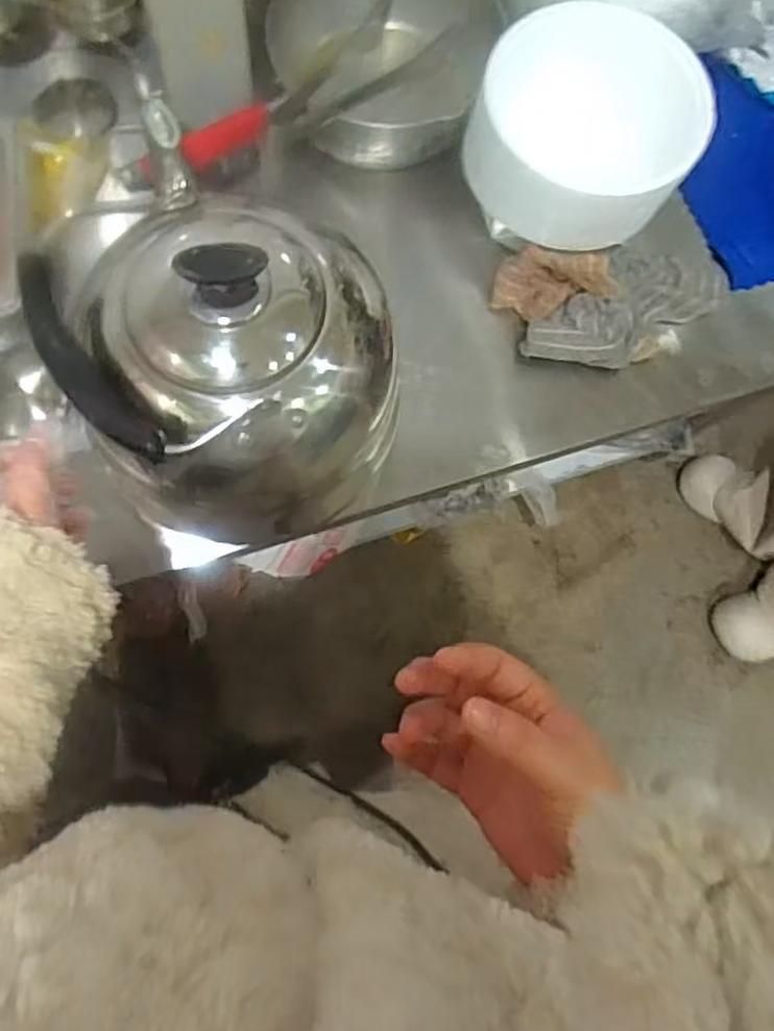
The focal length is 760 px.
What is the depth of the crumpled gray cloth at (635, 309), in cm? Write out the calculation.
Edges: (519, 353), (725, 277)
Physical size ≈ 18.7 cm
Apparent size = sqrt((725 - 519)^2 + (353 - 277)^2) = 220 px
Depth = focal length * physical size / apparent size = 760 * 18.7 / 220 = 64.6 cm
